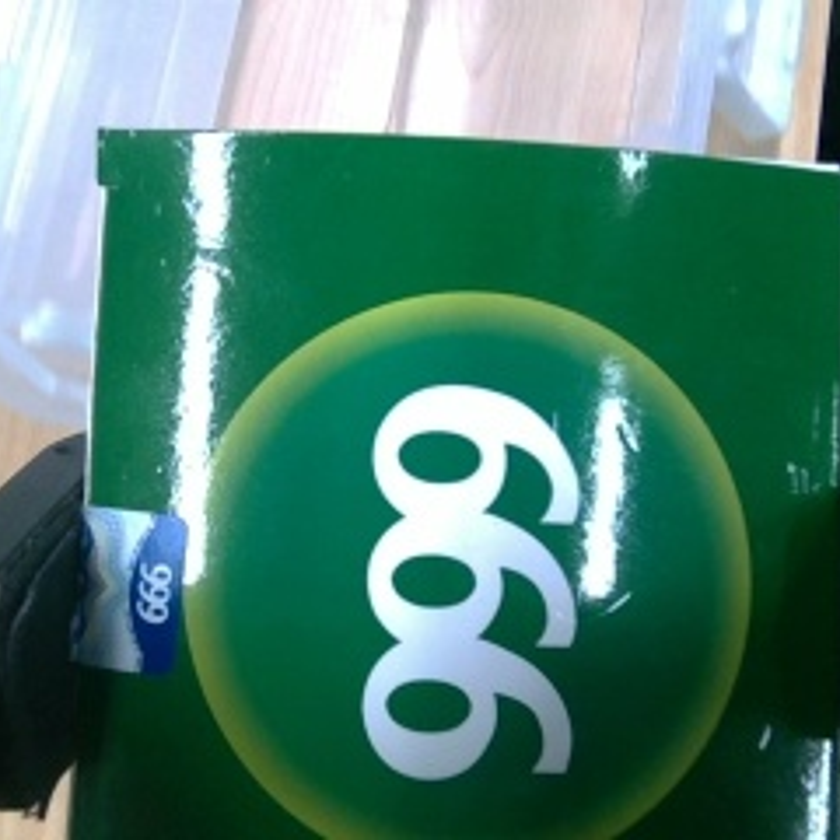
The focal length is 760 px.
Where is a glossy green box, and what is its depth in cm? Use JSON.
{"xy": [467, 372], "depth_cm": 7.4}
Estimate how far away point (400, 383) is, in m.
0.074
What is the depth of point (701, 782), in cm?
7.5
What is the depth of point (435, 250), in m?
0.075
